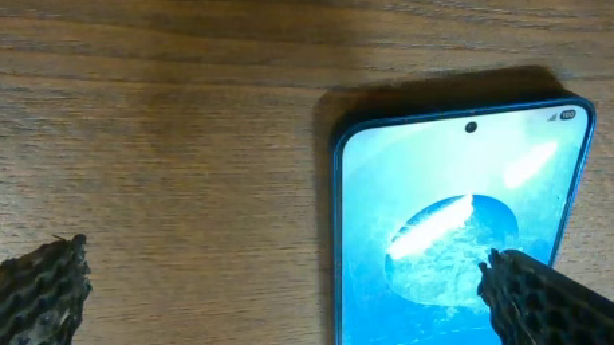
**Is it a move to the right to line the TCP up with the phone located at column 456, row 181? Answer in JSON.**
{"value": true}

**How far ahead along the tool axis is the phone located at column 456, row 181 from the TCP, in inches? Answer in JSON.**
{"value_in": 1.3}

